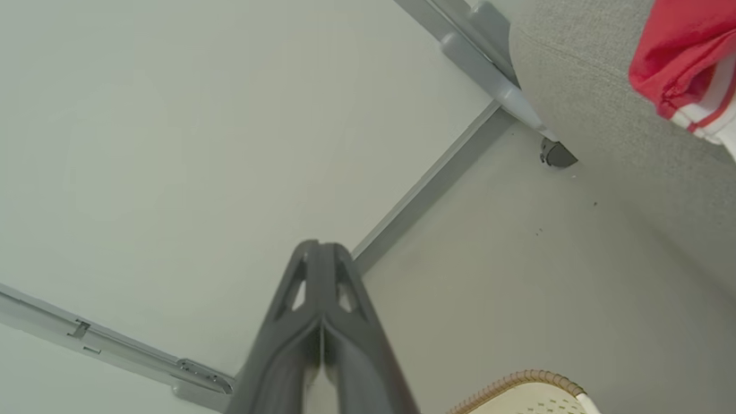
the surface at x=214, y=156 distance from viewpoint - 81.9 cm
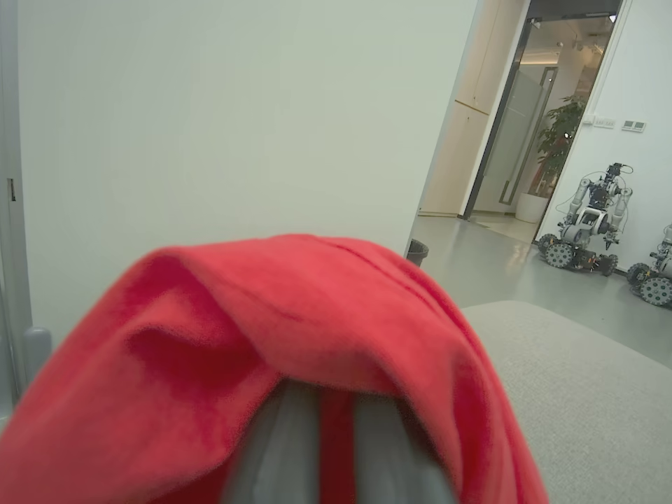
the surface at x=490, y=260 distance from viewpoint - 277.7 cm
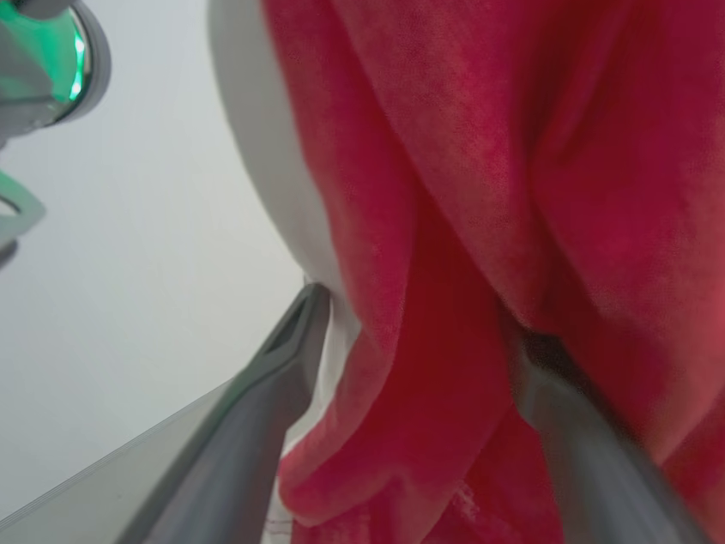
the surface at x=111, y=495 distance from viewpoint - 72.1 cm
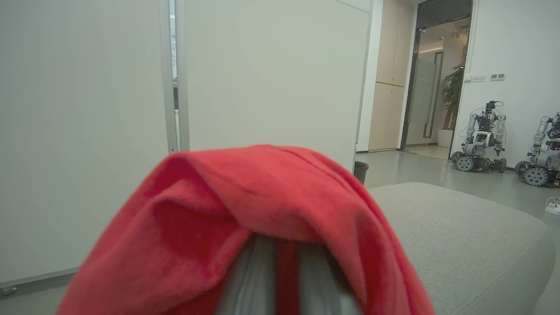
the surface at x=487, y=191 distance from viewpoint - 208.8 cm
